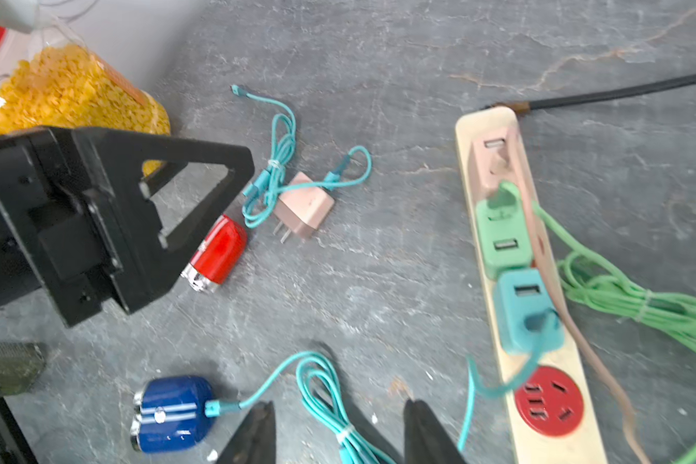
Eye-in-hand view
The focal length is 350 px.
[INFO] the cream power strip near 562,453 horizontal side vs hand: Right.
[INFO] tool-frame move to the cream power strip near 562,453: Right by 5.1 inches, down by 4.6 inches and forward by 2.5 inches.
